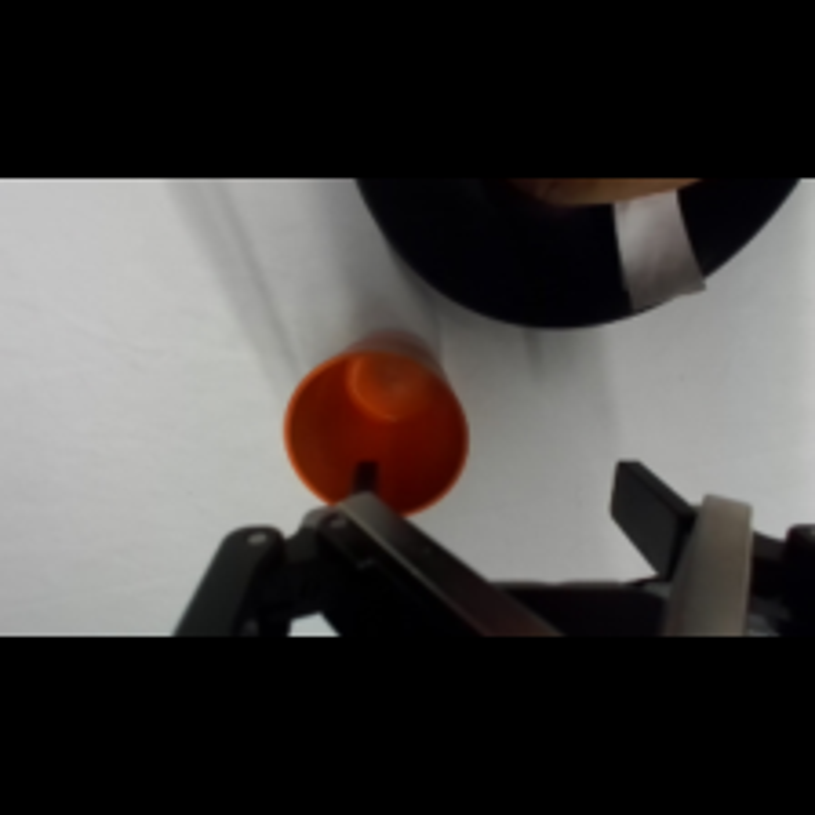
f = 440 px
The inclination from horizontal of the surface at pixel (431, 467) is 82 degrees.
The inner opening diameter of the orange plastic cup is 2.9 inches.
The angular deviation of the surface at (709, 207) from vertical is 30 degrees.
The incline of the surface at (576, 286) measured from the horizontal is 58 degrees.
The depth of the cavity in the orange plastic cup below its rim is 3.1 inches.
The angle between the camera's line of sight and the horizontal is 69 degrees.
